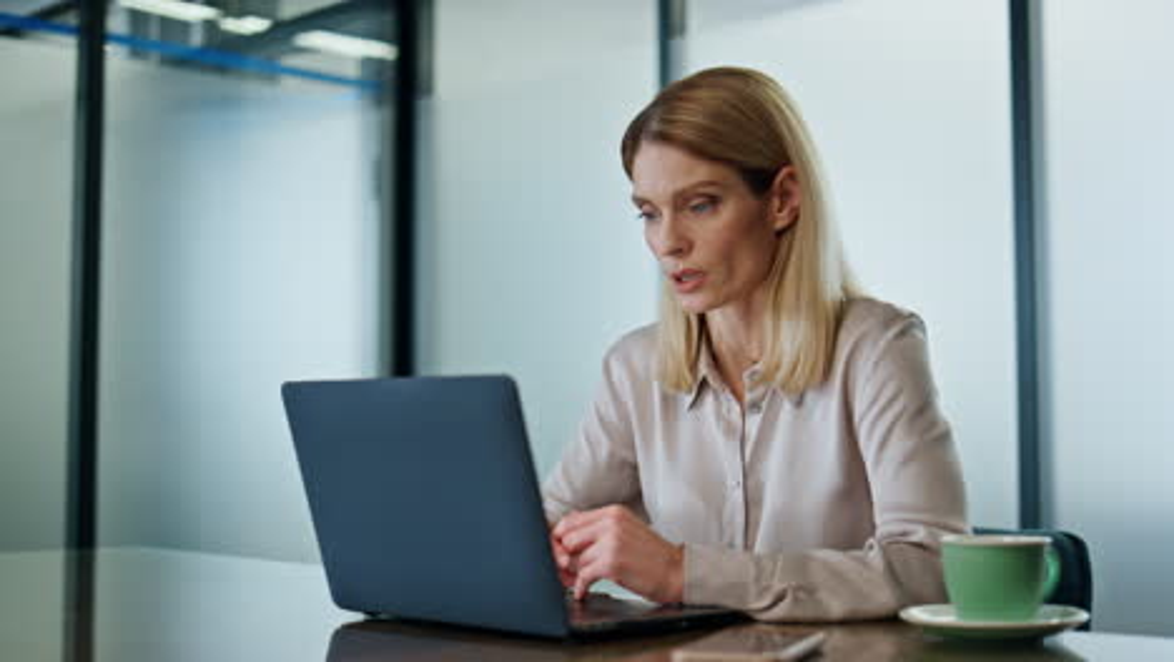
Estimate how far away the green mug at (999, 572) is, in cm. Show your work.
Opposite edges: (943, 577), (1057, 577)
Actual size ≈ 9.1 cm
Apparent size = 1057 − 943 = 114 px
Focal length ≈ 1490 px
Distance from the camera = focal length × actual size / apparent size = 1490 × 9.1 / 114 = 118.9 cm
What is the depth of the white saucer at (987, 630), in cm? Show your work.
Opposite edges: (901, 619), (1089, 619)
Actual size ≈ 14.8 cm
Apparent size = 1089 − 901 = 188 px
Distance from the camera = focal length × actual size / apparent size = 1490 × 14.8 / 188 = 117.3 cm
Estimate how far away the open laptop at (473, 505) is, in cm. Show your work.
Opposite edges: (340, 608), (734, 610)
Actual size ≈ 34.2 cm
Apparent size = √((734 − 340)² + (610 − 608)²) = 394 px
Distance from the camera = focal length × actual size / apparent size = 1490 × 34.2 / 394 = 129.3 cm
